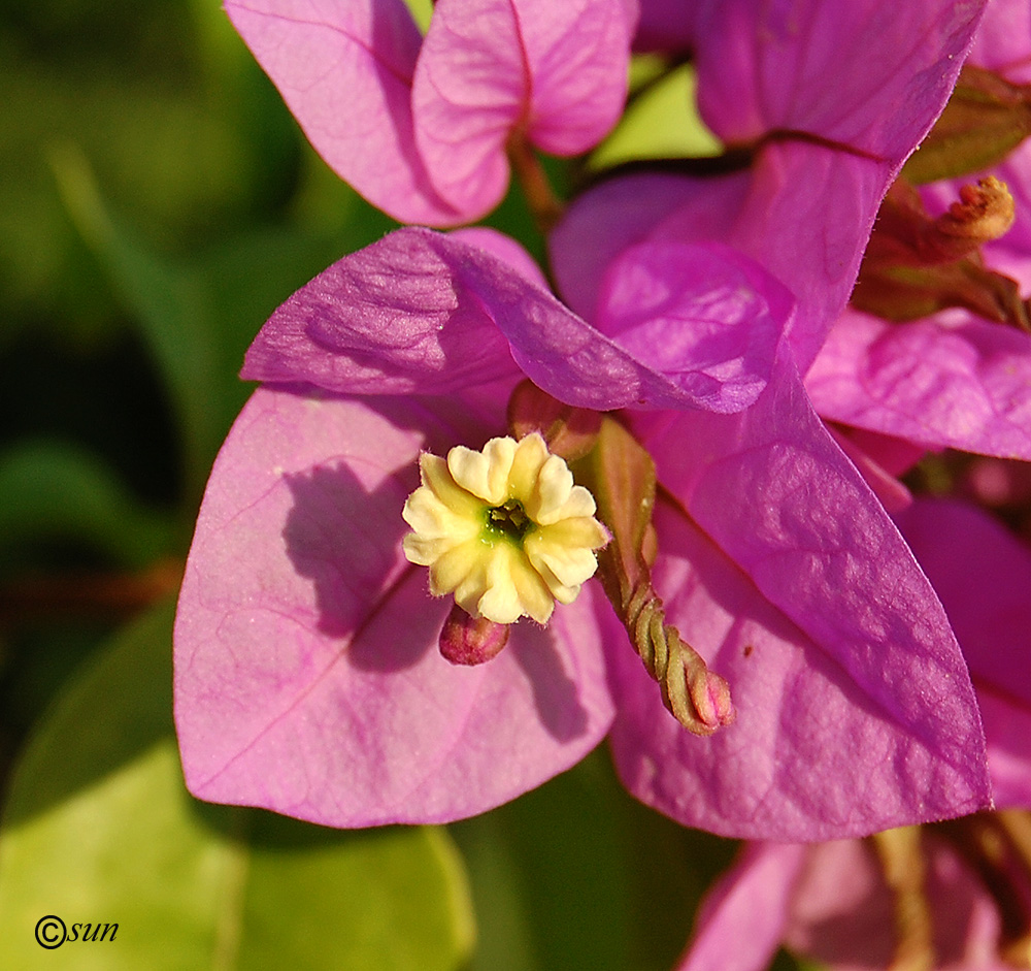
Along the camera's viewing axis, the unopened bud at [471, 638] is 88 mm out.
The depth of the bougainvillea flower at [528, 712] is 97 mm.
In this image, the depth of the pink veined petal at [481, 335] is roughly 87 mm.
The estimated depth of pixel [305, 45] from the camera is 90 mm.
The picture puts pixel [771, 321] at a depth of 88 mm.
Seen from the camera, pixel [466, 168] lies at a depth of 99 mm.
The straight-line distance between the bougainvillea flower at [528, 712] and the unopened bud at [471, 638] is 10 mm.
